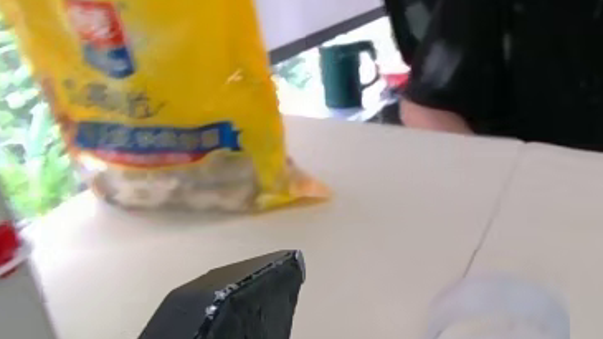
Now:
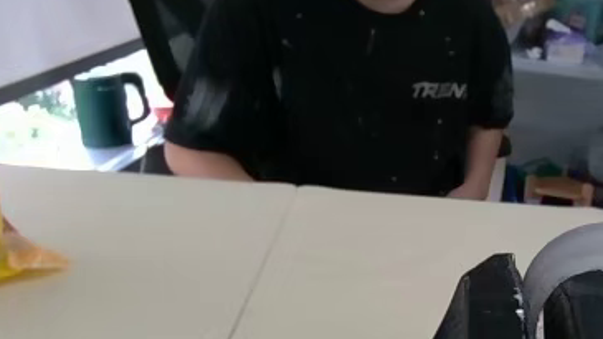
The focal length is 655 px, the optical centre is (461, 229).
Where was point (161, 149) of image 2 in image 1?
[395, 107]
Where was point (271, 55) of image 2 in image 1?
[503, 20]
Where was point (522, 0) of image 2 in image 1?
out of view
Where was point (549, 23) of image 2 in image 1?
out of view
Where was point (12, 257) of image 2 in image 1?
[292, 185]
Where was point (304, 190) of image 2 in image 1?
[532, 146]
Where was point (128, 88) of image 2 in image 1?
[362, 55]
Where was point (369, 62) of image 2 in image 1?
[595, 26]
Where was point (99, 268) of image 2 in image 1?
[359, 201]
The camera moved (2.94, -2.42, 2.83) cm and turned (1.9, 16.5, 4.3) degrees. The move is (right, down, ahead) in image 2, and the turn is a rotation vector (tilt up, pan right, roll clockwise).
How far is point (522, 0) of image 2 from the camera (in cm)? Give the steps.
Match in image 1: out of view, so can't triangulate
Estimated depth ≈ 150.3 cm
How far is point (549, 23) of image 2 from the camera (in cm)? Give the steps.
Match in image 1: out of view, so can't triangulate
Estimated depth ≈ 154.0 cm
